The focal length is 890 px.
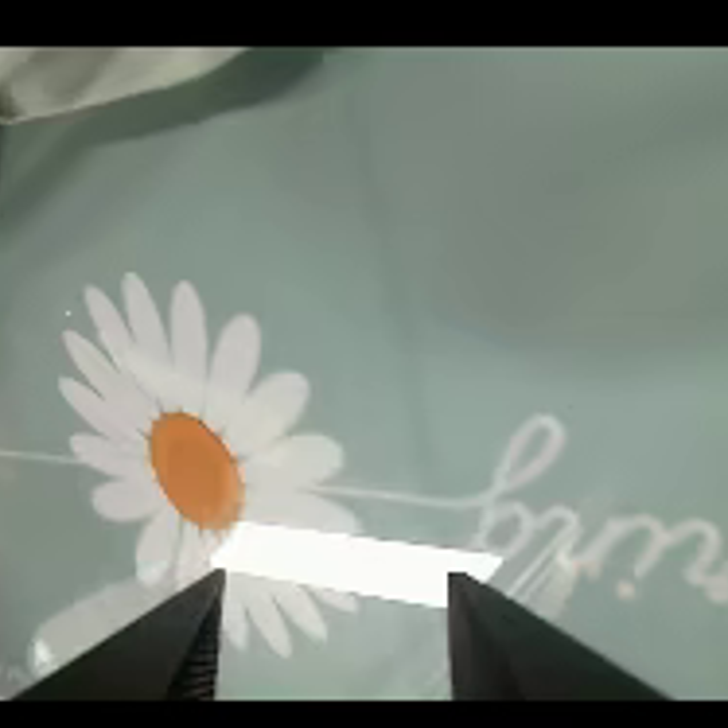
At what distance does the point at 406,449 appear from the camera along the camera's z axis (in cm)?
22.6

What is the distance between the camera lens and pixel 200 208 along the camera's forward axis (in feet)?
0.785

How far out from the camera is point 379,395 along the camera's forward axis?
0.226m

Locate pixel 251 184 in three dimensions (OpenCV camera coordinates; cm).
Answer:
(-2.8, -4.5, 22.7)

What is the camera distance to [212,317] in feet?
0.824

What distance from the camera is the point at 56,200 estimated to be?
27.3 cm

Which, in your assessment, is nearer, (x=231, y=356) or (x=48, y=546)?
(x=231, y=356)

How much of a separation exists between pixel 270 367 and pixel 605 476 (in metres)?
0.095

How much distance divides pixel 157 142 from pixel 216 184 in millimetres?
22

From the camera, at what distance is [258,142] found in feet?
0.725

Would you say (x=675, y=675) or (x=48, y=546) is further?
(x=48, y=546)

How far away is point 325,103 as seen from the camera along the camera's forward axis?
8.13 inches

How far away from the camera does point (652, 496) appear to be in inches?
7.55

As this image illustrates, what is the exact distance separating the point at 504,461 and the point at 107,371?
141mm

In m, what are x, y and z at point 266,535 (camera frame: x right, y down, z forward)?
(-0.030, 0.053, 0.270)

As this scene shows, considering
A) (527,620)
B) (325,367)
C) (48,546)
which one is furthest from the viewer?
(48,546)

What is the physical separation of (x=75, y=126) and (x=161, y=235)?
0.041 meters

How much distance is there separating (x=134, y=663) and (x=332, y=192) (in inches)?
4.71

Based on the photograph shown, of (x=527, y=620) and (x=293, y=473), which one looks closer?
(x=527, y=620)

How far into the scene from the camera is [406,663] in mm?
253

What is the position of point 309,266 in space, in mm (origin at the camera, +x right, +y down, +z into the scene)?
(-14, -24, 225)

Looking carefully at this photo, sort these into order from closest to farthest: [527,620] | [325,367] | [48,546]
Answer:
[527,620]
[325,367]
[48,546]

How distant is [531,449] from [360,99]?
8.7cm
